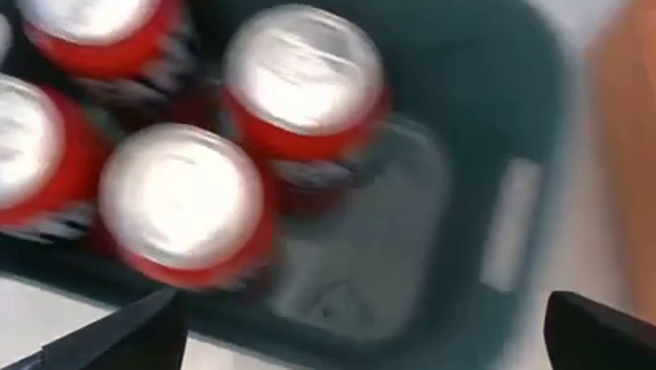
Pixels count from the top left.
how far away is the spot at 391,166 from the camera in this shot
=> I'd say 33.2 cm.
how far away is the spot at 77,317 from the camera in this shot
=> I'd say 30.4 cm.
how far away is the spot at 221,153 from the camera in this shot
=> I'd say 20.5 cm.
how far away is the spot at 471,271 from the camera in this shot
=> I'd say 26.0 cm.
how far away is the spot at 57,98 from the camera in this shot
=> I'd say 21.2 cm.
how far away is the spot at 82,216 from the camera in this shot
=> I'd say 22.3 cm.
